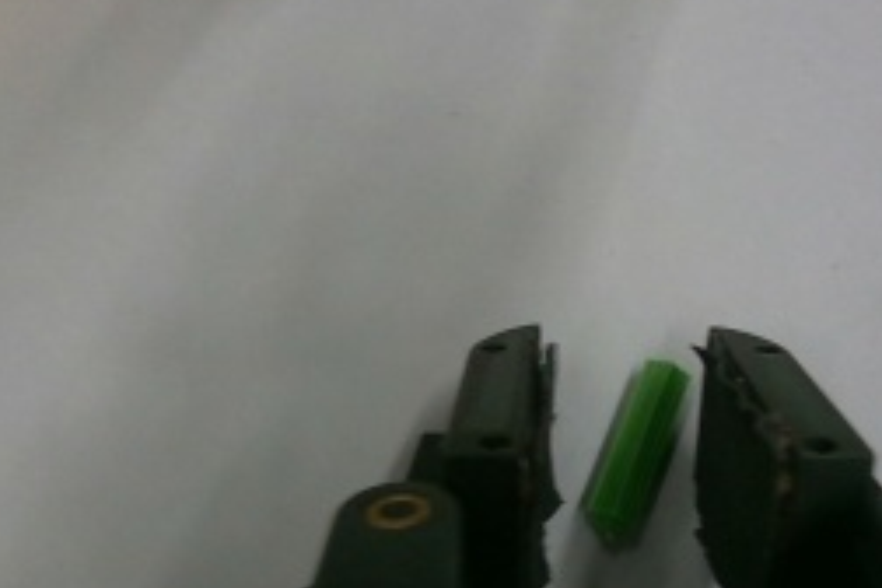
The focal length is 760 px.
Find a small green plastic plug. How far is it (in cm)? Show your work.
Location: (635, 453)
Opposite edges: (602, 539), (673, 360)
Size in pixels = sqrt((673 - 602)^2 + (539 - 360)^2) = 193 px
Actual size ≈ 2.8 cm
Depth = focal length * actual size / size in pixels = 760 * 2.8 / 193 = 11.0 cm
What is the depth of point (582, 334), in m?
0.12
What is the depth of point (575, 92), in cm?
13.2
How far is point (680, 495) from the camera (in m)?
0.11
